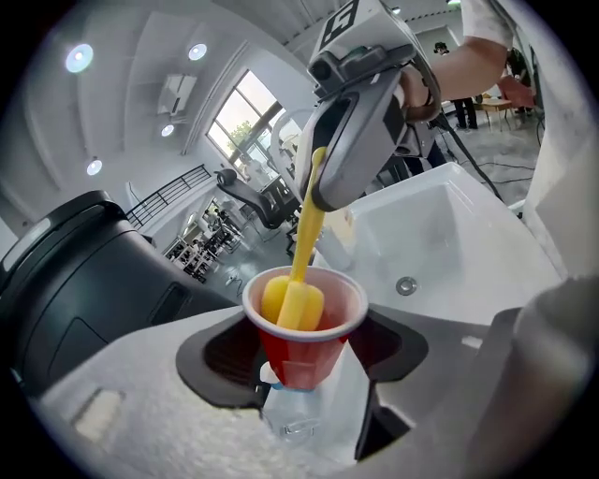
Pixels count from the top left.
the brush @ column 295, row 302 camera depth (centimeters):
7.1
the spot at pixel column 382, row 329 vs the spot at pixel column 233, row 237 nearer camera:
spot at pixel column 382, row 329
sensor-to-spot at pixel column 227, row 266 distance (centimeters):
305.2
camera-nearest of the spot at pixel column 202, row 223 and the spot at pixel column 401, row 328:
spot at pixel column 401, row 328
distance the spot at pixel column 180, row 280 to the brush @ column 295, row 302 (centimeters):
39.5
